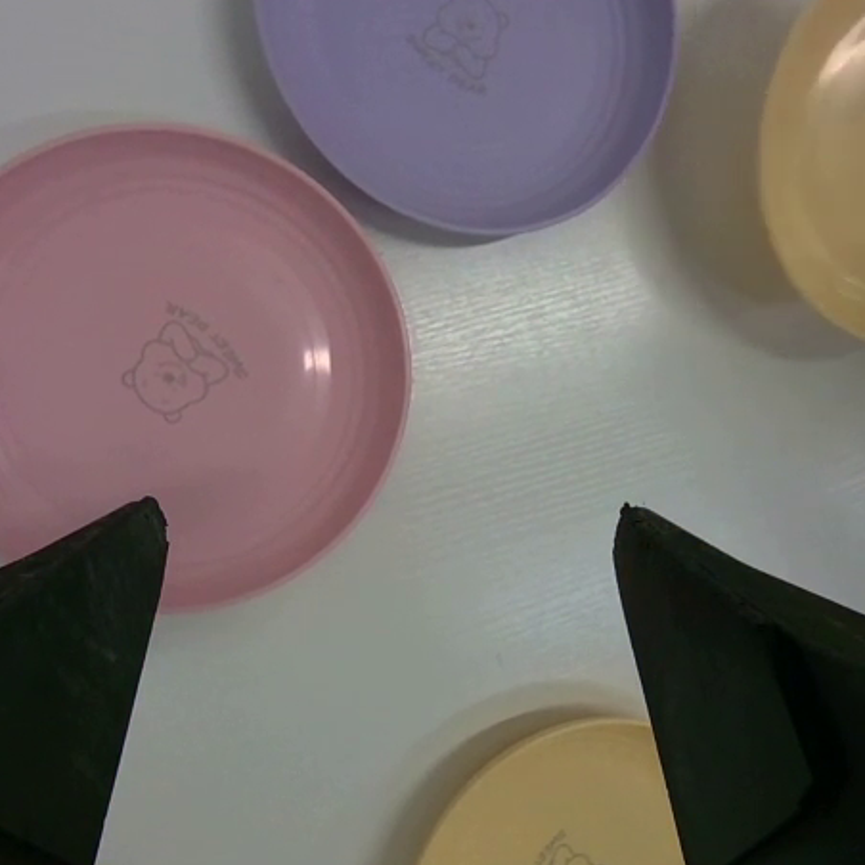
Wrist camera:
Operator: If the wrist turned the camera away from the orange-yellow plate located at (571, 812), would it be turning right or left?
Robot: left
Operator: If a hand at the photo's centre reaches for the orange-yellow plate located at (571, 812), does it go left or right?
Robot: right
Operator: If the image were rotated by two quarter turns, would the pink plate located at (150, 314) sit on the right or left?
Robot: right
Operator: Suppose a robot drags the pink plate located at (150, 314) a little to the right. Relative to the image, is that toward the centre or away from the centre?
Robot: toward the centre
